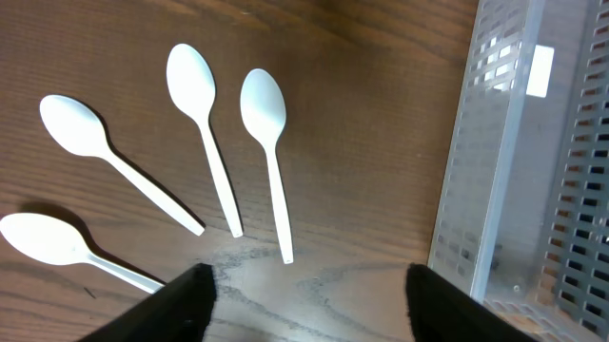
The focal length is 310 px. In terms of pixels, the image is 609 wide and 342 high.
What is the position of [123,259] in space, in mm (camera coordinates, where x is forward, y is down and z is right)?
(264, 76, -158)

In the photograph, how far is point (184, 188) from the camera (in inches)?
10.43

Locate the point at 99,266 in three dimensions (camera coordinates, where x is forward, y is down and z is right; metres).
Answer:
(0.259, 0.080, -0.176)

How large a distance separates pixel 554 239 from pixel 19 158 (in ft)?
1.561

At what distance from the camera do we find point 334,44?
26.9 centimetres

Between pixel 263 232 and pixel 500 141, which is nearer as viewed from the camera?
pixel 500 141

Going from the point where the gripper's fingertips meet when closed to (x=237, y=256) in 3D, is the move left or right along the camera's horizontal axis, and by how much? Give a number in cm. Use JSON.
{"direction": "left", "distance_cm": 6.0}

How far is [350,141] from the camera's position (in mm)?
274

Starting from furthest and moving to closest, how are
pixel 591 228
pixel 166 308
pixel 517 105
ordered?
pixel 591 228 > pixel 517 105 > pixel 166 308

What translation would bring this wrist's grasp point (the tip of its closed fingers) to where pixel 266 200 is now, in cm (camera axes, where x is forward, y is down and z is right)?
(17.5, -0.8, -3.4)

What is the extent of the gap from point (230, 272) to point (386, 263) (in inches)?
5.52

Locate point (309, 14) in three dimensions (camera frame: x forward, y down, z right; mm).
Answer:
(266, -136, 3)

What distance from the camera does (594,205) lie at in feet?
0.840

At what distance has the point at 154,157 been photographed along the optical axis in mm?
262

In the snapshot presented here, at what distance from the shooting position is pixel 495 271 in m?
0.288

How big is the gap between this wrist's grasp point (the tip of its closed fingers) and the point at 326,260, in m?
0.188

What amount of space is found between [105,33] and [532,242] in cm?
42.5

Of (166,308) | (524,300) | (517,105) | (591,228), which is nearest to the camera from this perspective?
(166,308)

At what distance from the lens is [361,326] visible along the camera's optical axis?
0.926 ft

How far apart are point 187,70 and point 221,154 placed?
0.075 meters

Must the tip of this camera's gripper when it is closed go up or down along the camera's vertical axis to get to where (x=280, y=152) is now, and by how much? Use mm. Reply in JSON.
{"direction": "up", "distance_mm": 51}

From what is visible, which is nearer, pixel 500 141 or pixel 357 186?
pixel 500 141

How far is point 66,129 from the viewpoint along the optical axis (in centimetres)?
25.3

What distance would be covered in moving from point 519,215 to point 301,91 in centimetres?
23.3

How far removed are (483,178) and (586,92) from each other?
0.165m

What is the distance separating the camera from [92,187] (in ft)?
0.851
